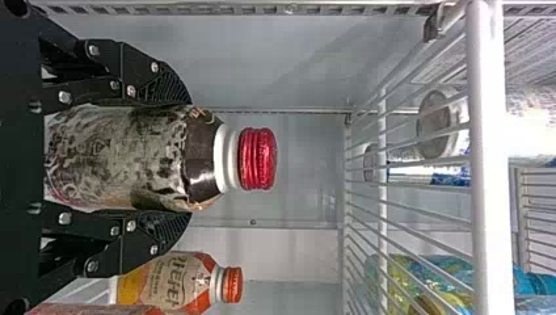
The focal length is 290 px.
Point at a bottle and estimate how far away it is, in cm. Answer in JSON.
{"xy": [180, 284], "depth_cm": 29.5}
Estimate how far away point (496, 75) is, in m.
0.129
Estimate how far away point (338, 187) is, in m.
0.480
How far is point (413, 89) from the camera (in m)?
0.332
